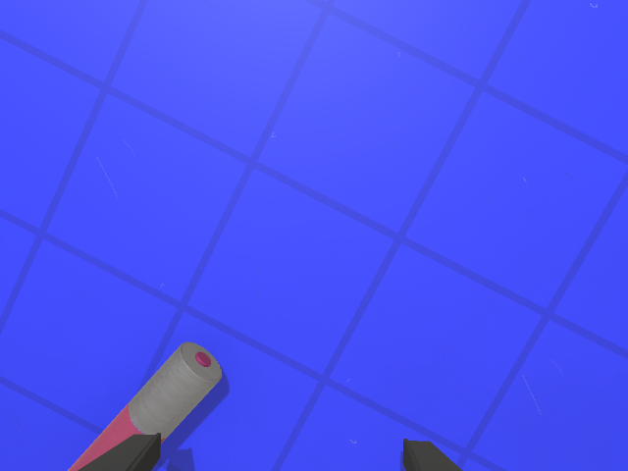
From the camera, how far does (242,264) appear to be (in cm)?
15.6

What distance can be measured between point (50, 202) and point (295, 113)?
9.5 centimetres

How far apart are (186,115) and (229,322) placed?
75 millimetres

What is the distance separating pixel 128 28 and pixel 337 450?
16.9cm

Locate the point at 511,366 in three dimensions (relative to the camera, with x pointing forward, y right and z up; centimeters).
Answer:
(15.4, 7.0, -4.7)

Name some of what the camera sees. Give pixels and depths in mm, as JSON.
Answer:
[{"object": "battery", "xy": [160, 400], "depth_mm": 143}]

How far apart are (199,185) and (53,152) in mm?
55

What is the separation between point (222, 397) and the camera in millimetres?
161

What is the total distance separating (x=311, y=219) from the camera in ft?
0.504

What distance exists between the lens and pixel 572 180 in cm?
14.8

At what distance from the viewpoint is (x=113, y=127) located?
0.155m

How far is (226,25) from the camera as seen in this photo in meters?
0.150

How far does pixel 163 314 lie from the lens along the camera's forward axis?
0.523ft

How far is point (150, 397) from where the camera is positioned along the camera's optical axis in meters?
0.144

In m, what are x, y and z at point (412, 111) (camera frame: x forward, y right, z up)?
(0.149, 0.034, 0.043)
